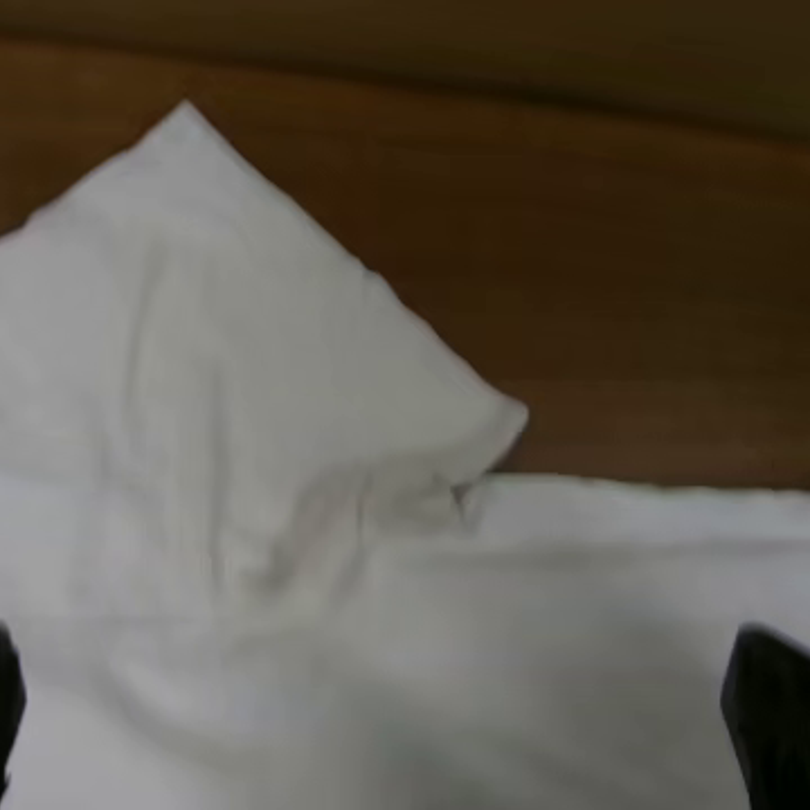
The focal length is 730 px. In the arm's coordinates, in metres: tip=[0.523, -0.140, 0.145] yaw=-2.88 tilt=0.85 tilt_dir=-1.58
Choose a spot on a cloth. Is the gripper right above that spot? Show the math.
Cloth: at (145, 453)
Where the gripper would land: (235, 670)
Gap right in the image ~ -0.036 m
Gap up in the image ~ 0.068 m
Image right, in the arm's axes = (cos(yaw), sin(yaw)) = (cos(-2.88), sin(-2.88)) = (-0.966, -0.259)
Image up, in the arm's axes = (-sin(yaw), cos(yaw)) = (0.259, -0.966)
Move = gap right * image right + gap up * image up = -0.036 * (-0.966, -0.259) + 0.068 * (0.259, -0.966) = (0.052, -0.056) m
New position = tip + move = (0.523, -0.140) + (0.052, -0.056) = (0.575, -0.196) m
Length of the move = sqrt(0.052**2 + (-0.056)**2) = 0.076 m
Lined up (within 0.02 m)? 0.076 >= 0.02, so no
